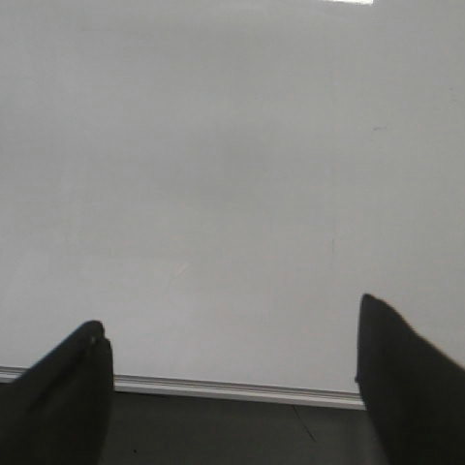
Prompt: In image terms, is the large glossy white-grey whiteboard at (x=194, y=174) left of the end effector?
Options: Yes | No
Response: Yes

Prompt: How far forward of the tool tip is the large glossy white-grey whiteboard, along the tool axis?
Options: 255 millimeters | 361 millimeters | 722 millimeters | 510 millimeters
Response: 255 millimeters

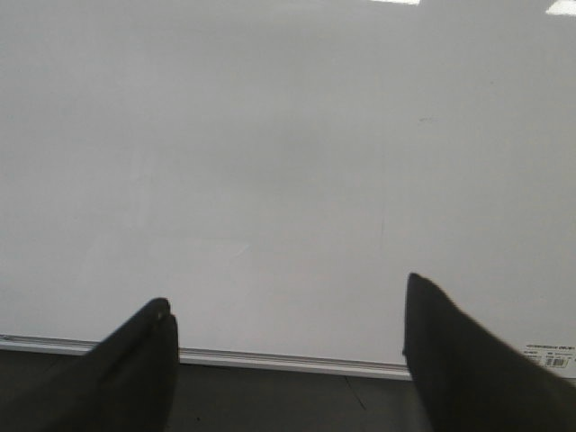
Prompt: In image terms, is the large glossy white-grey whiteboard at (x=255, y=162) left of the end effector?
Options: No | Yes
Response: Yes

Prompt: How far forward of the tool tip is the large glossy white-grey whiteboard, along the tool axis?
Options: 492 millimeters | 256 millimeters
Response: 256 millimeters

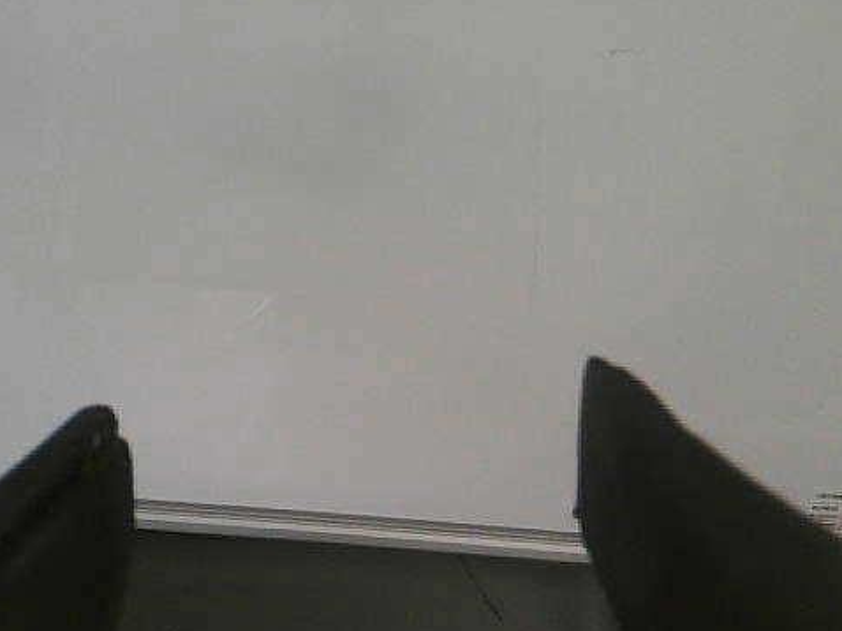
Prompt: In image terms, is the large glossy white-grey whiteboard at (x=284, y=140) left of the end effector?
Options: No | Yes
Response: Yes

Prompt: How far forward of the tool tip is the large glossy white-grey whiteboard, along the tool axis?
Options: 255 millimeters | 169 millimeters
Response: 255 millimeters

